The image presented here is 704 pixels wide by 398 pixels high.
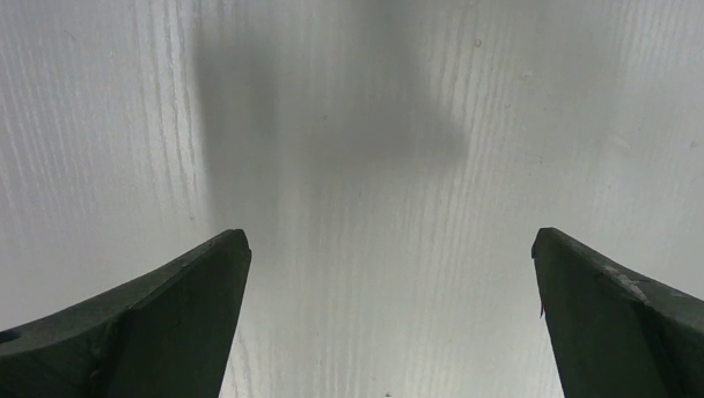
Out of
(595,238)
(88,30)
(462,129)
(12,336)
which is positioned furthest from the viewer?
(595,238)

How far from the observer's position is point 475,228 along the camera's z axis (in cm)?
19.4

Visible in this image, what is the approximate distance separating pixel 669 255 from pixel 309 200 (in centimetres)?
15.8

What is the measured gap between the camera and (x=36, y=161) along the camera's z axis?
169mm

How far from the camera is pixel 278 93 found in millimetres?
167

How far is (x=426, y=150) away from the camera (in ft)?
0.588

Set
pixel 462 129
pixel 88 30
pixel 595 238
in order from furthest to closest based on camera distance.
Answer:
pixel 595 238
pixel 462 129
pixel 88 30

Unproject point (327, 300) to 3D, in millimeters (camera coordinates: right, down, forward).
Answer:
(-9, 40, 201)

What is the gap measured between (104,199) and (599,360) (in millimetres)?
158

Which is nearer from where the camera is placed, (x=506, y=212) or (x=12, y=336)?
(x=12, y=336)

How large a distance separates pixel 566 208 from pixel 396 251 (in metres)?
0.070

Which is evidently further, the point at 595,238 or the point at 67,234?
the point at 595,238

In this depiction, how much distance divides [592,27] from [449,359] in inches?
5.78

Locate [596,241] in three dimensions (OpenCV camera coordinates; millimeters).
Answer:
(103, 18, 202)

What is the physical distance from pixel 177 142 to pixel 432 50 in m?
0.090

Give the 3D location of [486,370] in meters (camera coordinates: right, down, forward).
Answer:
(0.061, 0.078, 0.224)

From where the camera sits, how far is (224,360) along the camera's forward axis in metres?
0.134

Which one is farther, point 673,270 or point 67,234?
point 673,270

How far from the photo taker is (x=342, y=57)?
163 millimetres

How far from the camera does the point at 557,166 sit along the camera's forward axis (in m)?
0.186

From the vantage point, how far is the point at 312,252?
19.2cm

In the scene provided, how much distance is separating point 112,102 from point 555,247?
0.460ft

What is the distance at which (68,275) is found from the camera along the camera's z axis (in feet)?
0.613
